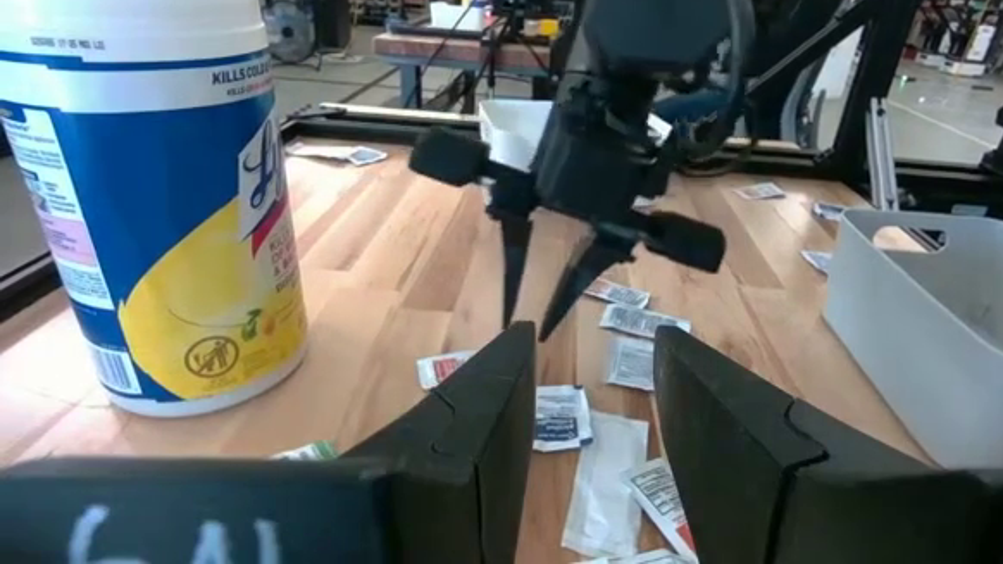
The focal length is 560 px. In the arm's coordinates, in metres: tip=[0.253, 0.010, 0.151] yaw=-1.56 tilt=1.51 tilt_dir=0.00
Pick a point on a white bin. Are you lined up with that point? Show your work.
White bin: at (974, 347)
Spot straight below the gripper: below the picture
Gap right in the picture: about 0.200 m
Gap up in the picture: about 0.138 m
Picture right, in the arm's axes = (cos(yaw), sin(yaw)) = (cos(-1.56), sin(-1.56)) = (0.011, -1.000)
Picture up, in the arm's axes = (-sin(yaw), cos(yaw)) = (1.000, 0.011)
Move = gap right * picture right + gap up * picture up = 0.200 * (0.011, -1.000) + 0.138 * (1.000, 0.011) = (0.140, -0.198) m
New position = tip + move = (0.253, 0.010) + (0.140, -0.198) = (0.393, -0.188) m
Distance to move = sqrt(0.140^2 + (-0.198)^2) = 0.242 m
Lined up (within 0.02 m)? 0.242 >= 0.02, so no
